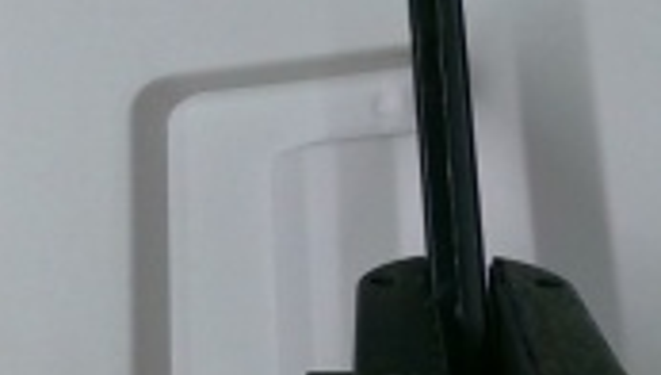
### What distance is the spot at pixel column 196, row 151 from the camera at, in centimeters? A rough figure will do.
about 16 centimeters

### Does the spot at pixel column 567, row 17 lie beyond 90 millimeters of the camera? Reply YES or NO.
YES

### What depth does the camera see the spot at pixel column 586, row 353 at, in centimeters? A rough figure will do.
about 8 centimeters

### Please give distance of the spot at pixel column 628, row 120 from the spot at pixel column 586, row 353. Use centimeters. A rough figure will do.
about 7 centimeters

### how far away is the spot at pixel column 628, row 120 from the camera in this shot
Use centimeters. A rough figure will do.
about 14 centimeters

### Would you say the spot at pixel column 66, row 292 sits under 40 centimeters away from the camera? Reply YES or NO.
YES

